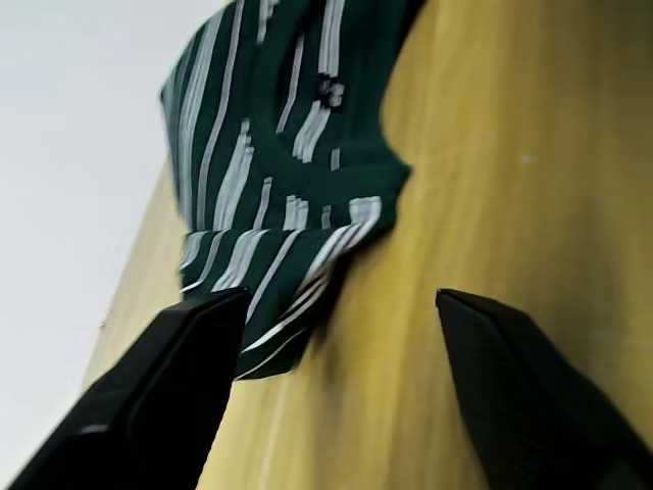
Question: i need the depth for the spot at pixel (x=9, y=298)
Round it.
Answer: about 21 inches

Question: i need the depth for the spot at pixel (x=65, y=56)
Round it.
Answer: about 22 inches

Question: i need the depth for the spot at pixel (x=66, y=370)
Round it.
Answer: about 23 inches

Question: i need the depth for the spot at pixel (x=313, y=28)
Round it.
Answer: about 7 inches

Question: i need the depth for the spot at pixel (x=427, y=417)
Round it.
Answer: about 4 inches

Question: i need the depth for the spot at pixel (x=380, y=309)
Round it.
Answer: about 5 inches

